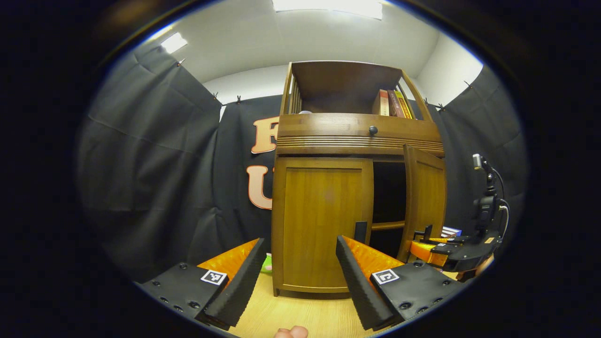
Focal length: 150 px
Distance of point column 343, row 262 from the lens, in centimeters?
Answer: Roughly 11.0 cm.
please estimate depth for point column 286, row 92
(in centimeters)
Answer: It's 51.0 cm away.
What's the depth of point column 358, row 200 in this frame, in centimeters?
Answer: 37.4 cm or so.
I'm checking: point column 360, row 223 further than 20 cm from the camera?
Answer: Yes.
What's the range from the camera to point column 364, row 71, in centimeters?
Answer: About 53.7 cm from the camera.
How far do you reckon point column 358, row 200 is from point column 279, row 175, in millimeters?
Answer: About 232 mm apart.
